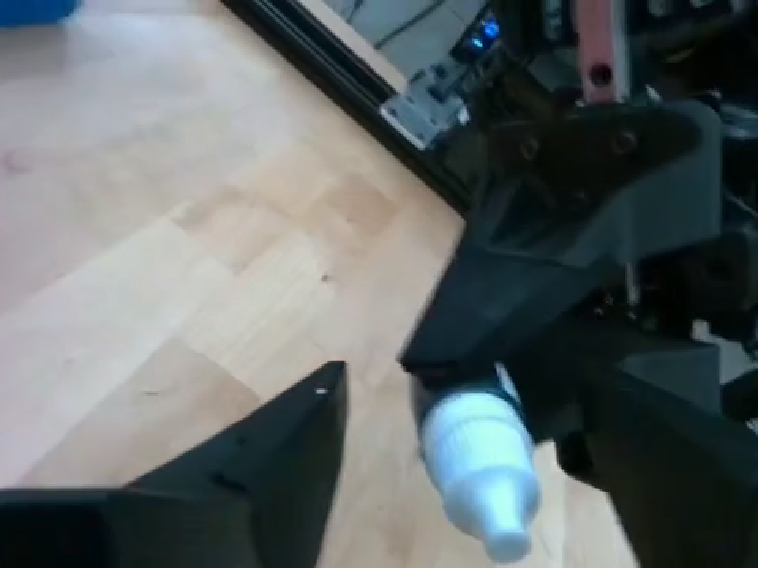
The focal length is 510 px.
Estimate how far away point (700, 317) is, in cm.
14.0
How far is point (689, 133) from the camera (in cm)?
10.4
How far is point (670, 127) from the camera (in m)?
0.105
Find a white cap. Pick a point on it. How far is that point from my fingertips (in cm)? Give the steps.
Where the fingertips would meet: pixel (462, 380), depth ≈ 11.0 cm
White cap: pixel (476, 436), depth ≈ 7.8 cm
Forward = object depth − fingertip depth = 7.8 − 11.0 = -3.2 cm
Right of the fingertips ≈ -0.1 cm
Down from the fingertips ≈ 0.3 cm
Straight-line distance = √(forward² + right² + down²) = √((-3.2)² + (-0.1)² + 0.3²) = 3.2 cm
